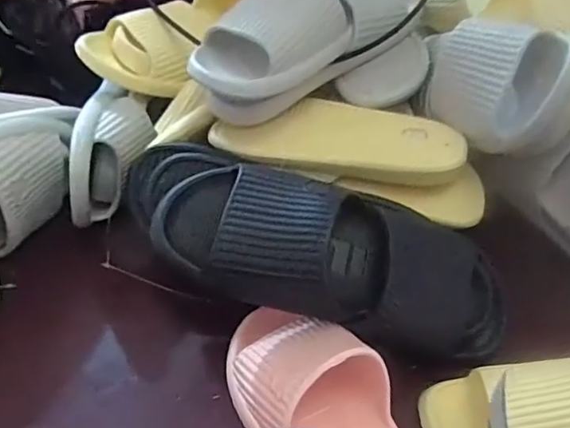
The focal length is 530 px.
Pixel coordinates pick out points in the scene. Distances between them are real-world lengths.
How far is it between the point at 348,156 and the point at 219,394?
259 millimetres

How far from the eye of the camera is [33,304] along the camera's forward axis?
550mm

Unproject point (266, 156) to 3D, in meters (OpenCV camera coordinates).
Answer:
(-0.017, -0.053, 0.539)

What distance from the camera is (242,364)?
406 mm

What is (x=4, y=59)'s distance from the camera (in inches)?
35.05

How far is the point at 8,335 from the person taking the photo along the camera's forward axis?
21.08 inches

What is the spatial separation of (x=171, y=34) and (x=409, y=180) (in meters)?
0.311

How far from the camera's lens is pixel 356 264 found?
1.423 feet

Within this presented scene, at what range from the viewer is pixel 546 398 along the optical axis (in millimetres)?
361

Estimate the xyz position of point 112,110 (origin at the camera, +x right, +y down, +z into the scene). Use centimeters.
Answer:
(-17.6, -10.3, 57.8)

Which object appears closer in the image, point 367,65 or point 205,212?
point 205,212

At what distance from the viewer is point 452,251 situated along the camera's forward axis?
0.434 m

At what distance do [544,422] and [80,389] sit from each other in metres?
0.357

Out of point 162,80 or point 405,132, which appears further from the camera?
point 162,80

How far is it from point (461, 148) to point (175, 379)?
13.12 inches

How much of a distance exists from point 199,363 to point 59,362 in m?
0.205

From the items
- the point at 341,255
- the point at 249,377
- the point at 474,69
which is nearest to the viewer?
the point at 249,377

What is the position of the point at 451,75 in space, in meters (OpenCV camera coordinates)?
(0.160, -0.128, 0.519)

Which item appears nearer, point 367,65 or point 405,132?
point 405,132

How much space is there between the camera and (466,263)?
43.8cm

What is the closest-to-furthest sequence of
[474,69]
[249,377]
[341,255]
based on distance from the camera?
[249,377] < [341,255] < [474,69]

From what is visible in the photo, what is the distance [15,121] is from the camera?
535 millimetres

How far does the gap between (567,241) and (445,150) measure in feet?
0.495
